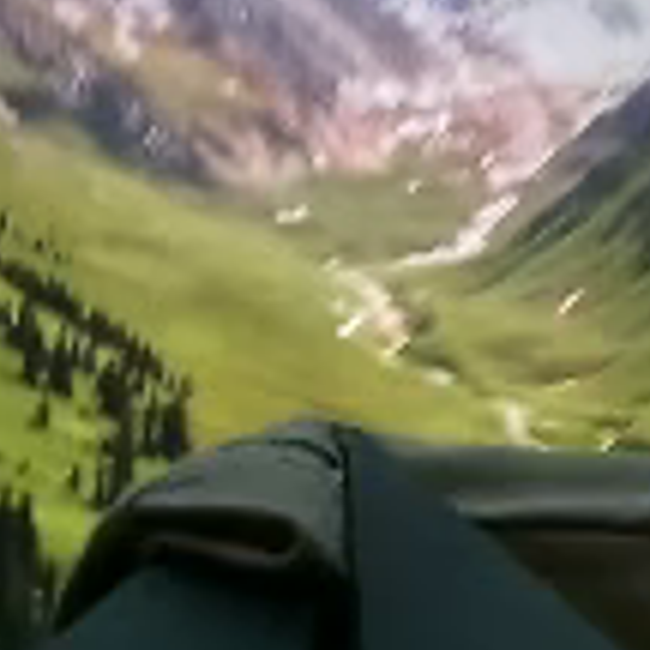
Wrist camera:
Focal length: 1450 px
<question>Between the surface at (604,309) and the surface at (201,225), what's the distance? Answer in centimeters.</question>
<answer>Roughly 19.3 cm in a straight line.</answer>
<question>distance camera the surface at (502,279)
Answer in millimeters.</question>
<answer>Estimated at 662 mm.</answer>
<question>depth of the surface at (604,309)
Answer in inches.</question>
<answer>Estimated at 26.6 in.</answer>
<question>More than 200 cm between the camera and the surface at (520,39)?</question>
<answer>Nope</answer>
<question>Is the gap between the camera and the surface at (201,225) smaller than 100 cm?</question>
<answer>Yep</answer>
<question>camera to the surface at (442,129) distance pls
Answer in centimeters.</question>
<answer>Approximately 69.0 cm.</answer>
